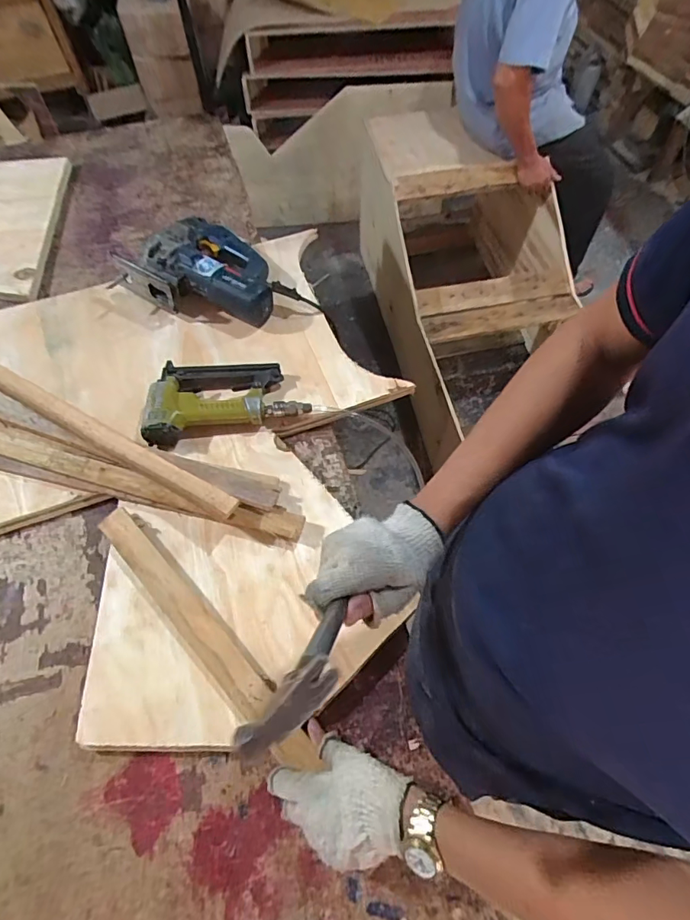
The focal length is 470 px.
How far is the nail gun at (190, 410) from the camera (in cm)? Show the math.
Opposite edges: (150, 445), (311, 404)
Real size ≈ 25.7 cm
Apparent size = √((311 − 150)² + (445 − 404)²) = 166 px
Distance from the camera = focal length × real size ÷ apparent size = 470 × 25.7 ÷ 166 = 72.8 cm
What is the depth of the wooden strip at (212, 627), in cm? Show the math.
Opposite edges: (112, 513), (308, 768)
Real size ≈ 38.6 cm
Apparent size = √((308 − 112)² + (768 − 513)²) = 322 px
Distance from the camera = focal length × real size ÷ apparent size = 470 × 38.6 ÷ 322 = 56.3 cm
